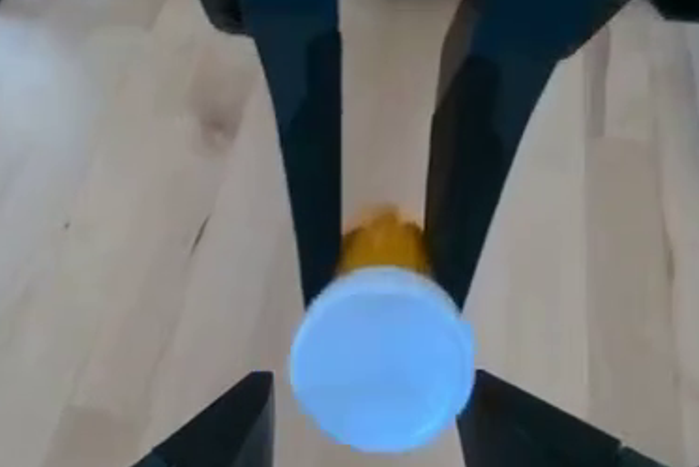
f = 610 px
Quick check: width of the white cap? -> around 25 mm
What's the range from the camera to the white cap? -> around 84 mm
